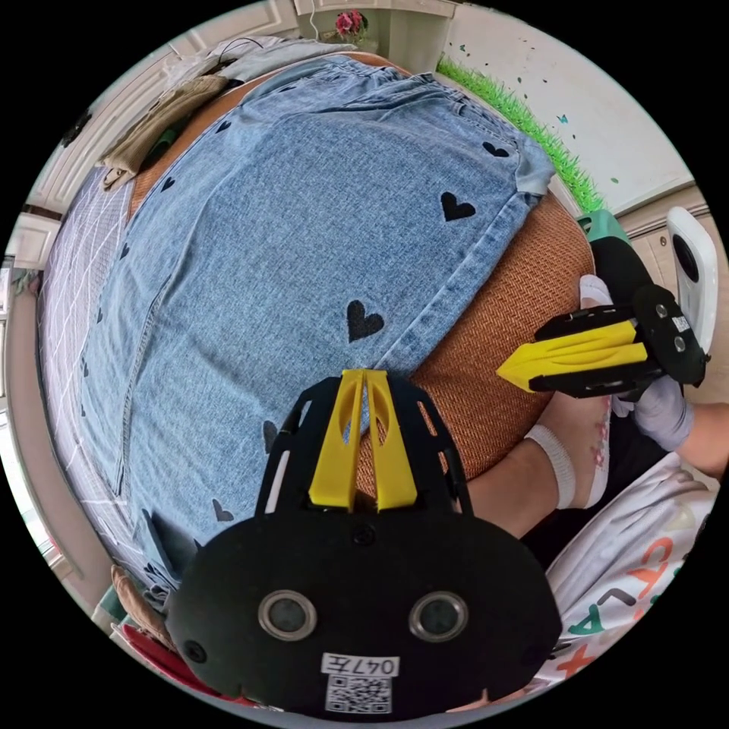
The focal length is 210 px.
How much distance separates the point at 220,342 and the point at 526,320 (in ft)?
1.97

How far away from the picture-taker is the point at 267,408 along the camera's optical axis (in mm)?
384

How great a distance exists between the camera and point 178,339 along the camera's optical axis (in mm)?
381

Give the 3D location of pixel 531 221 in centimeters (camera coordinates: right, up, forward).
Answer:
(37.1, 33.8, 32.0)

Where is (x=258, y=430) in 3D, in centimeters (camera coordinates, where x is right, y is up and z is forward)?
(-21.8, -12.0, 39.1)

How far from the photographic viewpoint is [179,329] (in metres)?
0.38

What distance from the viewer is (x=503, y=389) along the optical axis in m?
0.35

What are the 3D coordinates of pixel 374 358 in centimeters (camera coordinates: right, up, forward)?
(1.5, 2.2, 37.0)

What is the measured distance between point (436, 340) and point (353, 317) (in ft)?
0.48

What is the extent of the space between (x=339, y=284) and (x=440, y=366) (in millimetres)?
231

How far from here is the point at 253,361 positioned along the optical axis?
383mm

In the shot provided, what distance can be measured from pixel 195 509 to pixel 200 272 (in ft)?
2.04

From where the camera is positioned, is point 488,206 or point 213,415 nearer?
point 488,206

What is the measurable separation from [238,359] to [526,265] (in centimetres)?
61.5

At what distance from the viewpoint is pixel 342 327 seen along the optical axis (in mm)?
368

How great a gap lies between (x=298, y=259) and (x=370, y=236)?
14.0 cm

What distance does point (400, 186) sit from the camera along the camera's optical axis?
0.32 meters

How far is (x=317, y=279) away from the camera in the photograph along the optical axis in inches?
14.29

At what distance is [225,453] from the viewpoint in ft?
1.31
